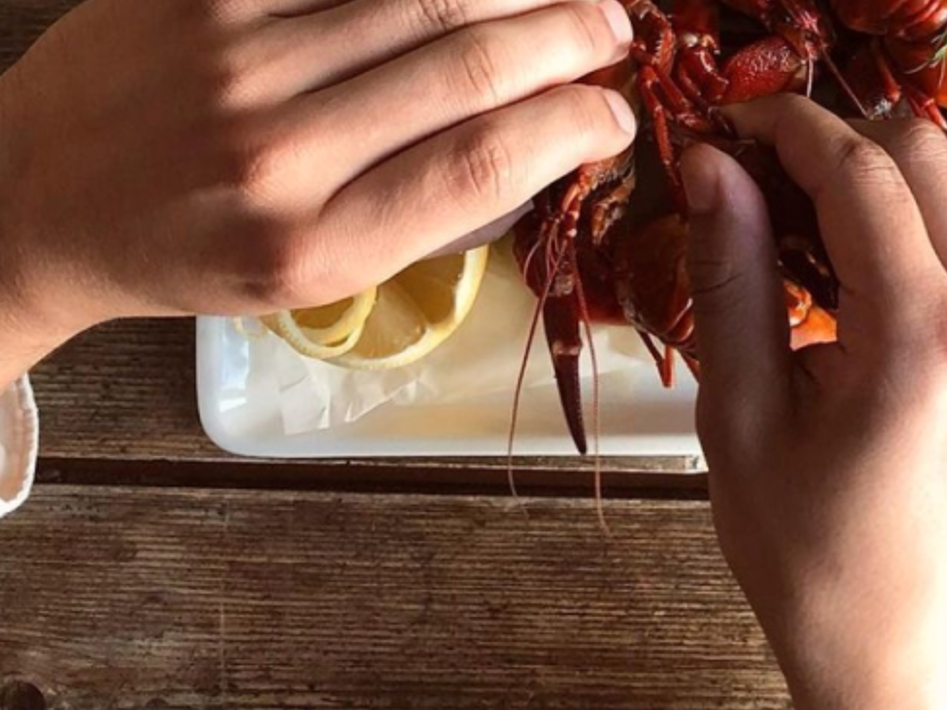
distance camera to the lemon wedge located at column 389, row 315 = 62.9 cm
